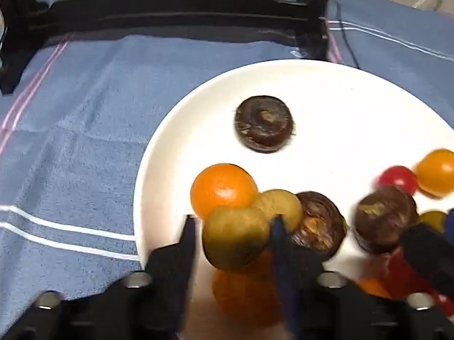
Measuring each object's horizontal distance from the right edge of the image, which is farther, the dark fruit near 262,118 or the orange tomato near 440,172?
=> the dark fruit
If you covered the half of the photo that does show the orange tomato near 440,172, which half would stay visible, left or right?
=> left
Because of the white plate near 359,124, which side of the frame is the safe lane, left or right?
=> left
Is the strip of image to the left of the white plate near 359,124 narrower than the strip to its right?
=> no
